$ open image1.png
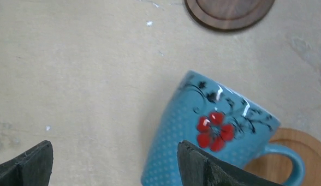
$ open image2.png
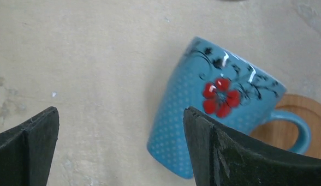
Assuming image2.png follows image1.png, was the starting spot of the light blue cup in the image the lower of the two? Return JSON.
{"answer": "yes"}
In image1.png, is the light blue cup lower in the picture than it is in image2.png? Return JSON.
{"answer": "yes"}
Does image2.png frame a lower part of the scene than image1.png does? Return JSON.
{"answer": "yes"}
